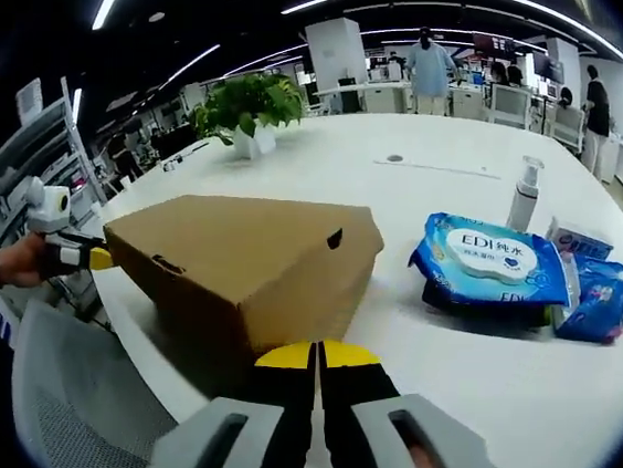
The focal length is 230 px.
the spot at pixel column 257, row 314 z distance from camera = 9.3 cm.
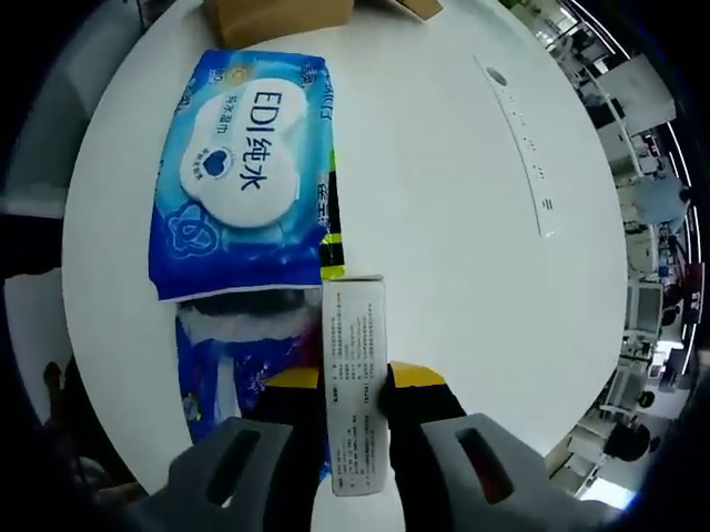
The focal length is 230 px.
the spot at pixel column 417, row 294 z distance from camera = 17.2 cm.
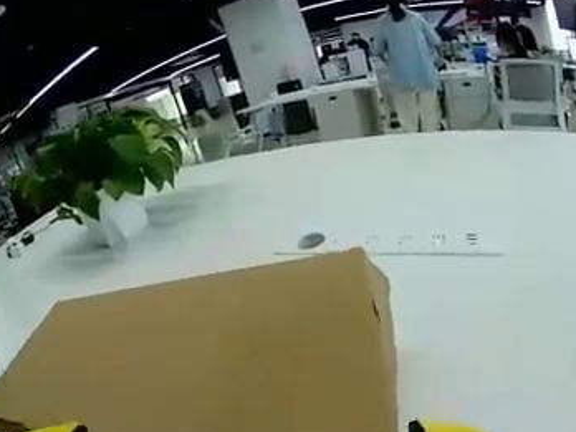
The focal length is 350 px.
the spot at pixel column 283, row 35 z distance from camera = 493.6 cm.
